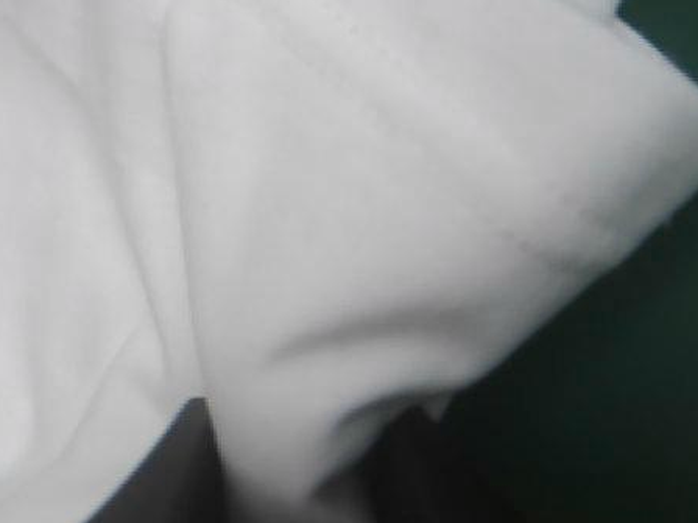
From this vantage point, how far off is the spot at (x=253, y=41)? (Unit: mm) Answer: 106 mm
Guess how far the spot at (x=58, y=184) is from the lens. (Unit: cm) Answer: 14 cm
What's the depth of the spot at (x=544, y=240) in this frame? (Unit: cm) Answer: 9 cm
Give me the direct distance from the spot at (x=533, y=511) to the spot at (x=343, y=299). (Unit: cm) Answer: 5 cm
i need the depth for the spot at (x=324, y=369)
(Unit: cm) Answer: 10 cm
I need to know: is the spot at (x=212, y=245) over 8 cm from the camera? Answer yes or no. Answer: yes
